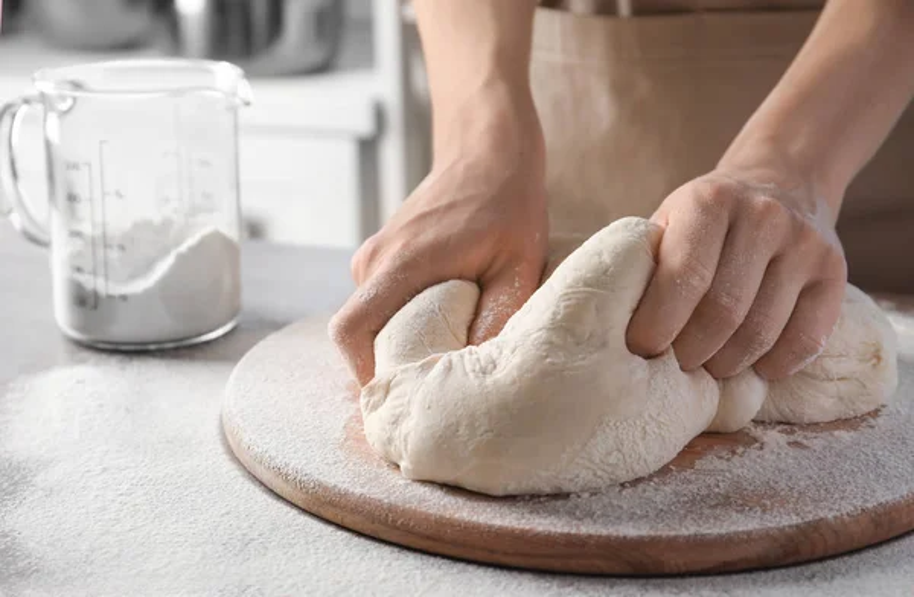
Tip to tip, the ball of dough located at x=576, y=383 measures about 280 millimeters.
